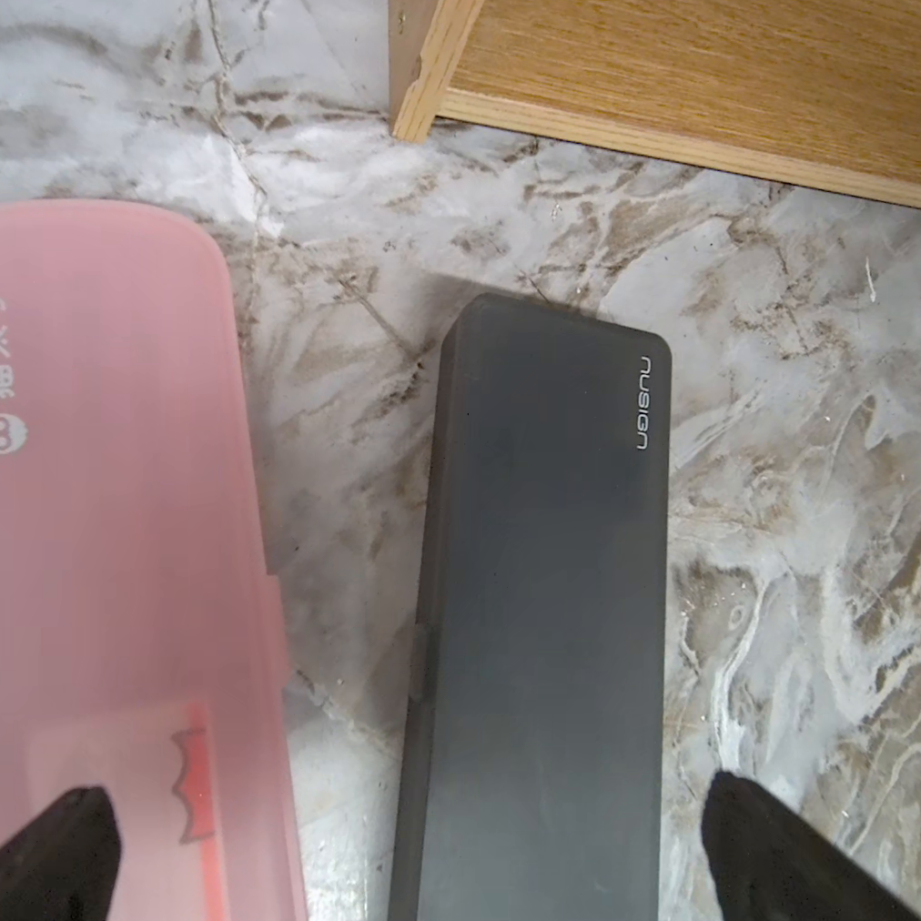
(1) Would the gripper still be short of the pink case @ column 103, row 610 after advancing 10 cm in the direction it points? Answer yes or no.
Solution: no
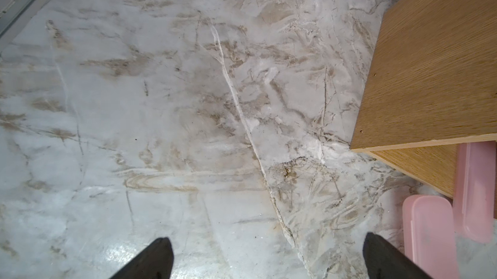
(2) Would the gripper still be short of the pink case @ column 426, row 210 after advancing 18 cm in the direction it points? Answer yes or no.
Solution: no
